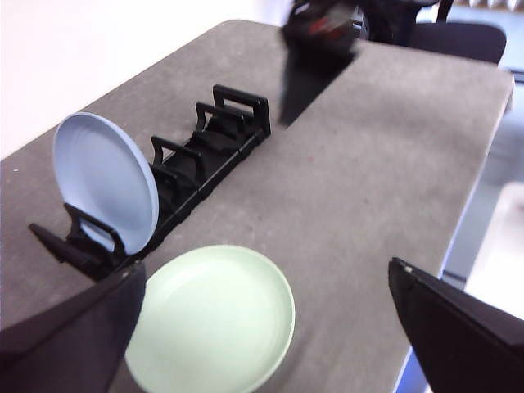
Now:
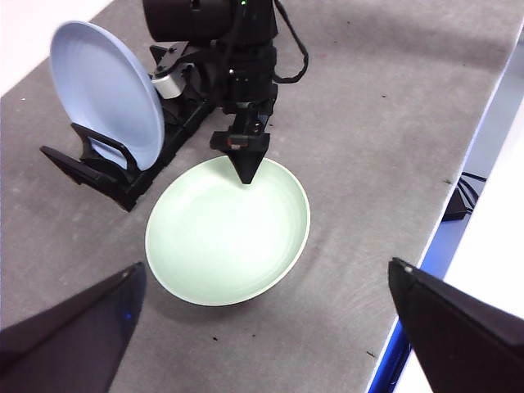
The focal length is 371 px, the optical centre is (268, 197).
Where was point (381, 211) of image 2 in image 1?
[364, 315]
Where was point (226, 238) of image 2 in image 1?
[208, 333]
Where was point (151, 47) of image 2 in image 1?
[153, 138]
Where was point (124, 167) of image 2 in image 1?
[111, 250]
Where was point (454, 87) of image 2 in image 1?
[430, 198]
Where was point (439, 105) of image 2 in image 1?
[416, 214]
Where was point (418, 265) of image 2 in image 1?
[401, 375]
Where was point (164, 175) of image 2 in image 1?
[150, 260]
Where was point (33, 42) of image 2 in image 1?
[35, 118]
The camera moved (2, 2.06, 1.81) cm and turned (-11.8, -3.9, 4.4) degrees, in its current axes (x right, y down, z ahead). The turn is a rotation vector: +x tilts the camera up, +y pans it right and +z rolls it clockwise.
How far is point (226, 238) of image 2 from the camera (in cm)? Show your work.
Same point in image 1: (208, 333)
Lens distortion: small
With the camera's turn undone = (208, 333) rotated by (11.8, 3.9, -4.4) degrees = (243, 254)
Disparity in x = 243 - 226 = 17 px
Pixels from centre = 243 - 268 = -25 px
Depth = (focal length * move right - pixels from centre * move ahead) / disparity = (371 * 2 - (-25) * 1.81) / 17 = (742 - (-45.25)) / 17 = 787.25 / 17 = 46.3 cm
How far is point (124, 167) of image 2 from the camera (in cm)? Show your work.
Same point in image 1: (111, 250)
Lens distortion: small
With the camera's turn undone = (111, 250) rotated by (11.8, 3.9, -4.4) degrees = (143, 183)
Disparity in x = 143 - 124 = 19 px
Pixels from centre = 143 - 268 = -125 px
Depth = (focal length * move right - pixels from centre * move ahead) / disparity = (371 * 2 - (-125) * 1.81) / 19 = (742 - (-226.25)) / 19 = 968.25 / 19 = 51.0 cm
